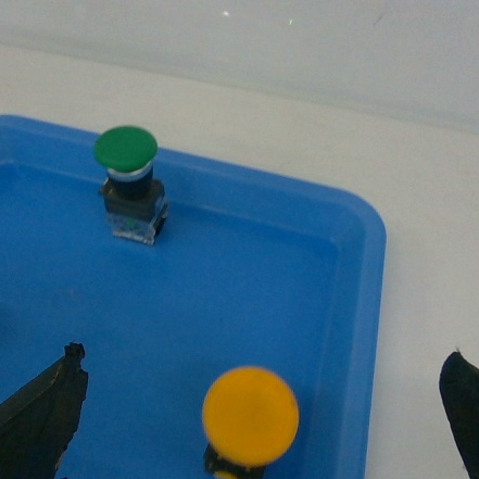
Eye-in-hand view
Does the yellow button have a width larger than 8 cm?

No

